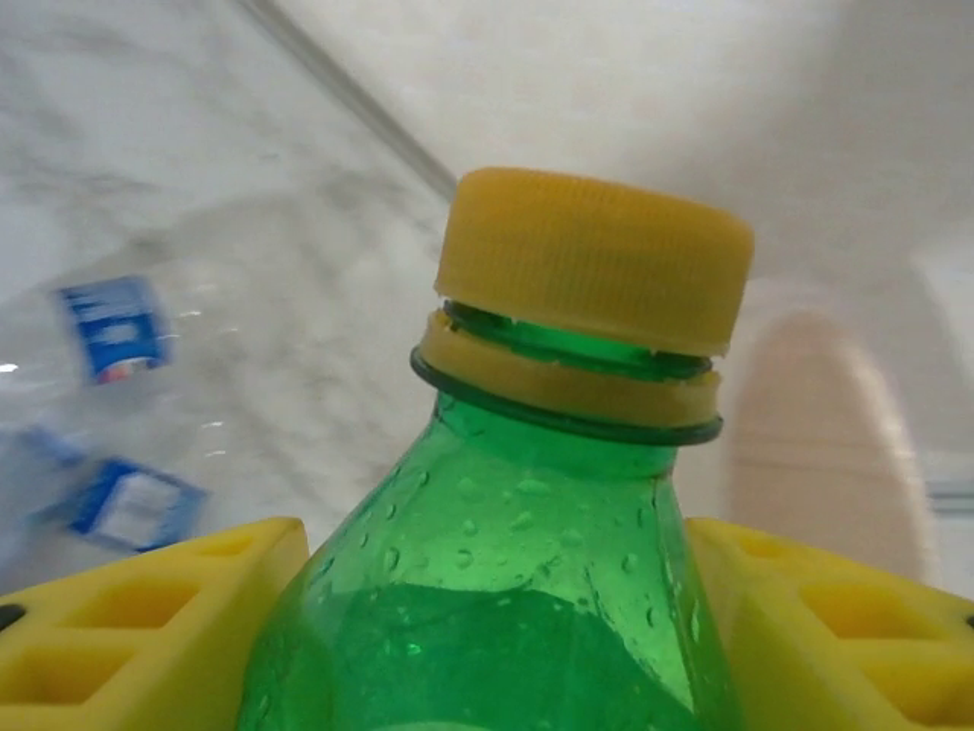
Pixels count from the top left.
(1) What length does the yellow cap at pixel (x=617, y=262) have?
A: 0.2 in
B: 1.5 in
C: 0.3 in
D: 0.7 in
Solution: B
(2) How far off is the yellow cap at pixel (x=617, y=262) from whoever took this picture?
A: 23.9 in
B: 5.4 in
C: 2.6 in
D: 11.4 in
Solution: C
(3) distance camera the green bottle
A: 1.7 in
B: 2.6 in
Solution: B
